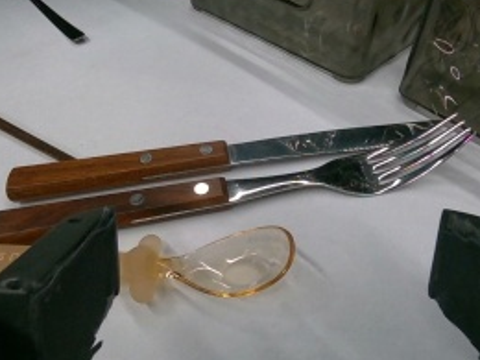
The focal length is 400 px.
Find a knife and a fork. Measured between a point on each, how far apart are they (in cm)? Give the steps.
Knife: pixel (39, 181), depth ≈ 17.1 cm
Fork: pixel (360, 174), depth ≈ 17.2 cm
Gap across the image ≈ 13.8 cm
Depth gap = 17.2 - 17.1 = 0.1 cm
Straight-line distance = sqrt(gap across the image^2 + depth gap^2) = sqrt(13.8^2 + 0.1^2) = 13.8 cm
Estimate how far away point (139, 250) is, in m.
0.145
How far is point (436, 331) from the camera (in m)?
0.131
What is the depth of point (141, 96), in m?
0.224
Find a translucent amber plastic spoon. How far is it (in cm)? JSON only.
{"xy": [239, 264], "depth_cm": 14.9}
